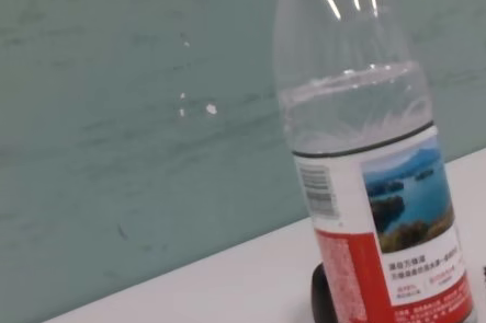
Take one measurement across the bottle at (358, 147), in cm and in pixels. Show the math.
Physical span ≈ 5.9 cm
Edges: (296, 160), (435, 132)
Span in the image = √((435 - 296)² + (160 - 132)²) = 142 px
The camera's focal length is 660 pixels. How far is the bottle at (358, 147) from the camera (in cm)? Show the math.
Distance from the camera = focal length · physical span / span in the image = 660 · 5.9 / 142 = 27.4 cm
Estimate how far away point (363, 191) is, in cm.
27.3
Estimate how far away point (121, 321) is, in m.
0.497
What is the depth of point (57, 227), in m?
0.535
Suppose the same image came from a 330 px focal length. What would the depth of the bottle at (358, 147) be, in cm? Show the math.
Distance from the camera = focal length · physical span / span in the image = 330 · 5.9 / 142 = 13.7 cm
